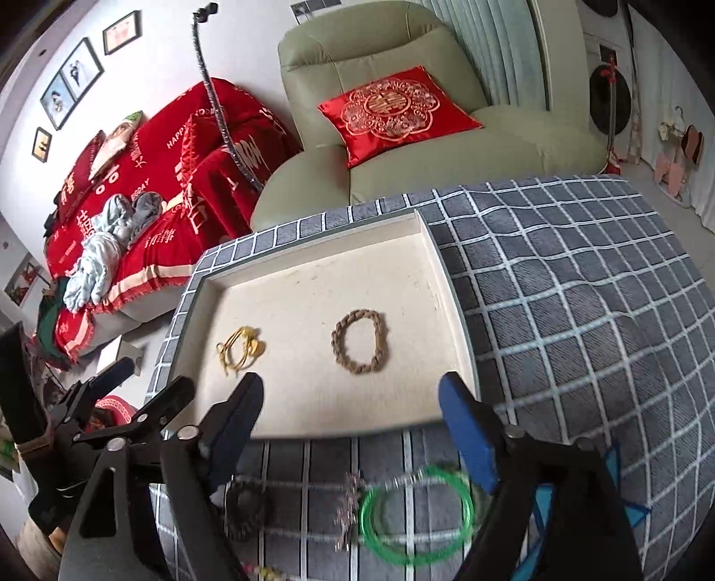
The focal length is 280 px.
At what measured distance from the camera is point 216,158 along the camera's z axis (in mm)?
700

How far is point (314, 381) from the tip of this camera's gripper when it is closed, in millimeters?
106

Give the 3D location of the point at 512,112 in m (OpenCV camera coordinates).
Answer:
(0.516, -0.614, 0.598)

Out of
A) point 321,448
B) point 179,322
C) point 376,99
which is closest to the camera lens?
point 321,448

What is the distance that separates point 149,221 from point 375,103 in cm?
118.5

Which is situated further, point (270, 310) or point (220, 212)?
point (220, 212)

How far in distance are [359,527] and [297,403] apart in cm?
11.5

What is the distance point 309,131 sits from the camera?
2.986 feet

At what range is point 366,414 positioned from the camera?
19.7 centimetres

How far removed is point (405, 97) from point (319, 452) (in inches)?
35.49

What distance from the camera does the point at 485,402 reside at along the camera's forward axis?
0.568 ft

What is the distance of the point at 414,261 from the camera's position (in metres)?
0.272

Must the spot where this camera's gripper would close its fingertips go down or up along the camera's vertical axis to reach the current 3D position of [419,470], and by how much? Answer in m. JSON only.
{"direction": "down", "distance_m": 0.077}

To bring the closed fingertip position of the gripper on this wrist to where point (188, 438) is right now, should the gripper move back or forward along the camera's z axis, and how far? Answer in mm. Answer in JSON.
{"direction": "back", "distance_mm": 63}

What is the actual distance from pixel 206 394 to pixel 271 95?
151.7 centimetres

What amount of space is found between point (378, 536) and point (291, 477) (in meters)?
0.083

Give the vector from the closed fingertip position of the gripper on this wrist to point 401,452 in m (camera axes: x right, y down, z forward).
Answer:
(0.035, 0.068, 0.044)

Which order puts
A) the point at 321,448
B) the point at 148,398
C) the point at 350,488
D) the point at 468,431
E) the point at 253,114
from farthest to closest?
the point at 253,114, the point at 148,398, the point at 321,448, the point at 350,488, the point at 468,431

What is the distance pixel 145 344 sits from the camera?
131.2 cm

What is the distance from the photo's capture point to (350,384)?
0.215 m

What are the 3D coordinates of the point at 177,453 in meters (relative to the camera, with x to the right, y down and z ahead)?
(-0.050, 0.043, 0.060)

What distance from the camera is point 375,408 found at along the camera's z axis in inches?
7.78

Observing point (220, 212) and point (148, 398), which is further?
point (220, 212)

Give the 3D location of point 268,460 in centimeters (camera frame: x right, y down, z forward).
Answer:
(-6.9, 13.0, 19.7)

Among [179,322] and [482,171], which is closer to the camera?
[179,322]

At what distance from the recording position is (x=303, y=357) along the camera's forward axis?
24.4 cm

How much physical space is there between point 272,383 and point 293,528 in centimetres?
13.2
